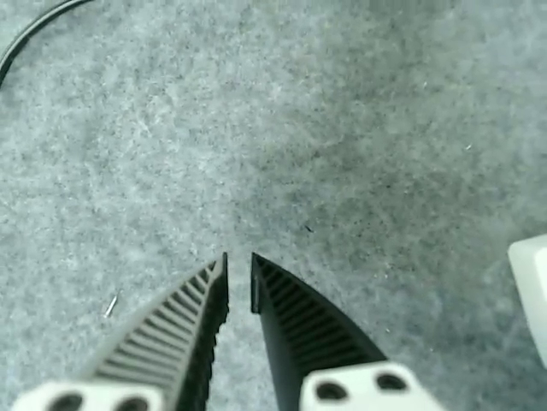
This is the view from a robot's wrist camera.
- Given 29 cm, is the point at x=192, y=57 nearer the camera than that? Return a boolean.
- True
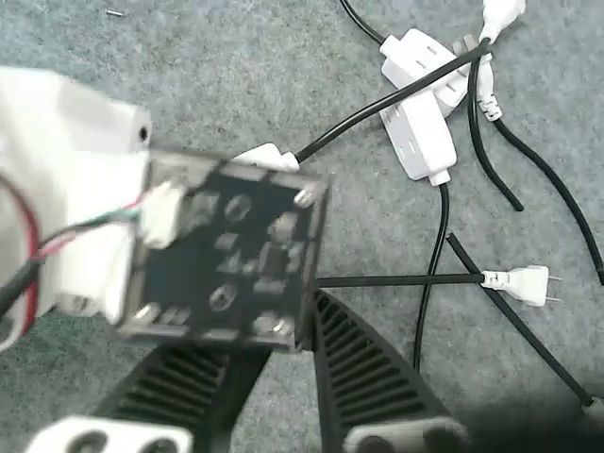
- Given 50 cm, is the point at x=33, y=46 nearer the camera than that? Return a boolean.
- True
